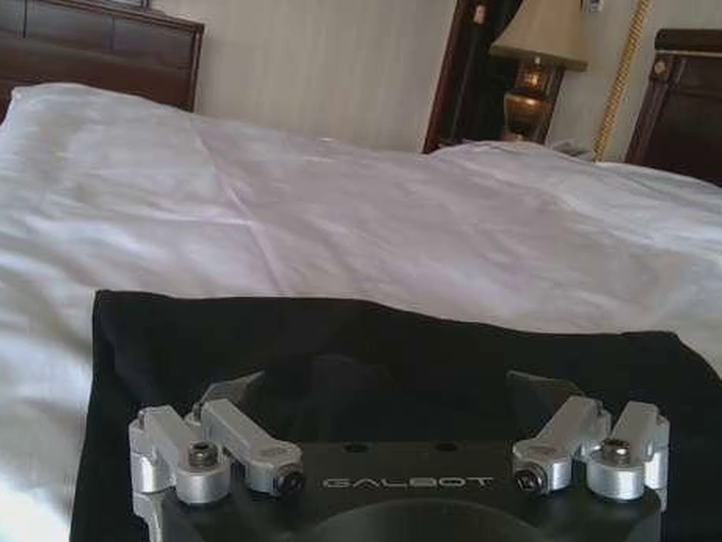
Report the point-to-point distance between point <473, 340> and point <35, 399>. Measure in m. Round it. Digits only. 0.3
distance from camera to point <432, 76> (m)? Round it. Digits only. 4.0
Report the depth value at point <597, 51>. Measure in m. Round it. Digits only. 2.7
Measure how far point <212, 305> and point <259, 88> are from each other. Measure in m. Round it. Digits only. 3.4
